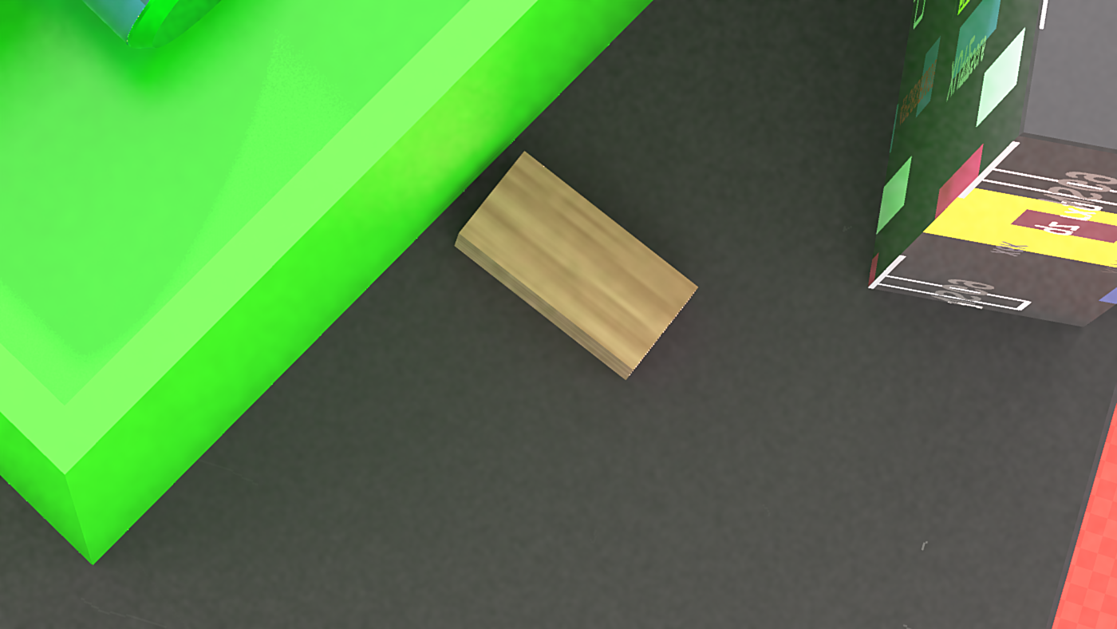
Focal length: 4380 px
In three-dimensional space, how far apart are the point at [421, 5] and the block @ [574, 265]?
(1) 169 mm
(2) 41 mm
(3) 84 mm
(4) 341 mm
(3) 84 mm
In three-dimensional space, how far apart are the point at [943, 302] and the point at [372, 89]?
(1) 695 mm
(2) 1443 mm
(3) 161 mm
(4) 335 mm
(3) 161 mm
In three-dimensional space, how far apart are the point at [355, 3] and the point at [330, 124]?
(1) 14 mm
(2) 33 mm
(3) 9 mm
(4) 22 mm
(2) 33 mm
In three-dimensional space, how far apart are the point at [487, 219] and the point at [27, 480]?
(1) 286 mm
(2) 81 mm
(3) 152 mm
(3) 152 mm
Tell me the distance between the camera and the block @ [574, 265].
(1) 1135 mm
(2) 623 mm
(1) 1135 mm
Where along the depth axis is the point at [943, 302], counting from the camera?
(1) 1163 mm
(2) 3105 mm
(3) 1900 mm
(1) 1163 mm
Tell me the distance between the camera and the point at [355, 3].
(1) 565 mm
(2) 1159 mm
(2) 1159 mm
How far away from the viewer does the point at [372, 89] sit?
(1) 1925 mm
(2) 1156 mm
(2) 1156 mm
